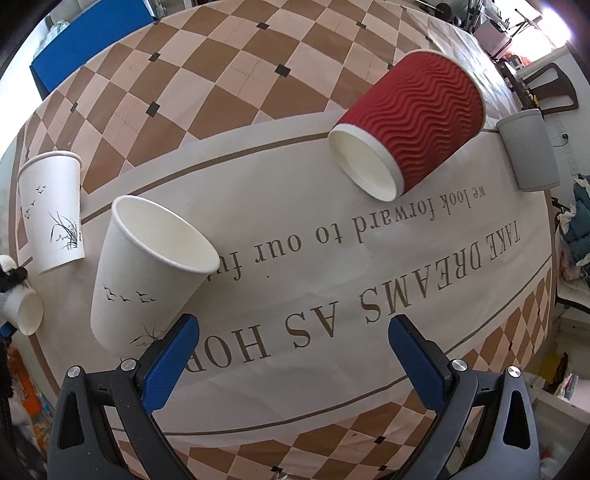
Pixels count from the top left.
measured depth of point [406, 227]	6.6 in
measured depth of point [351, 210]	6.4 in
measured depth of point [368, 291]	6.5 in
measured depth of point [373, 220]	6.5 in
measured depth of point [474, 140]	7.0 in
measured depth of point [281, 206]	6.2 in
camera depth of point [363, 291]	6.5 in
